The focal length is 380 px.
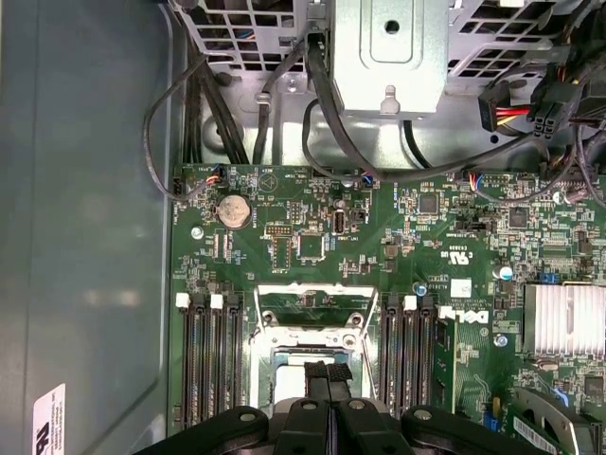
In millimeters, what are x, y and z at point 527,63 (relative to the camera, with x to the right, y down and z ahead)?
(132, -98, 217)

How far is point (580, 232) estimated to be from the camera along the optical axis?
0.776ft

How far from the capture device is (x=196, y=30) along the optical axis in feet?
0.643

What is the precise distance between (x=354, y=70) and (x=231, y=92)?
12.5 cm

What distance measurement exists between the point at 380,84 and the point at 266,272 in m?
0.131

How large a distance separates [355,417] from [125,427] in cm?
14.0

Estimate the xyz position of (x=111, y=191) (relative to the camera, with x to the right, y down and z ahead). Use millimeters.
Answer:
(-86, -19, 168)

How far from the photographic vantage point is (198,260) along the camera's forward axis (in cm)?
23.8

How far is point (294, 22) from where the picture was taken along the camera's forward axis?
0.611ft

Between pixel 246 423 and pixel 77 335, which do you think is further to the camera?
pixel 77 335

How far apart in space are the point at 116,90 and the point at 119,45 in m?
0.021

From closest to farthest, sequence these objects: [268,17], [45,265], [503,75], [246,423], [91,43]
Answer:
[246,423], [45,265], [91,43], [268,17], [503,75]

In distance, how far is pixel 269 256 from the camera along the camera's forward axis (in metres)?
0.238

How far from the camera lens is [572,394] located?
0.238 meters

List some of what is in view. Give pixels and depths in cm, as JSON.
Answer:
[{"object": "cpu cover", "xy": [311, 336], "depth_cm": 23.1}, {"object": "green motherboard", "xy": [455, 218], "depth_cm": 23.8}]

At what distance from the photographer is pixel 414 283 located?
0.780 feet

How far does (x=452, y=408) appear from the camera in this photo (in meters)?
0.206

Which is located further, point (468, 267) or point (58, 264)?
point (468, 267)
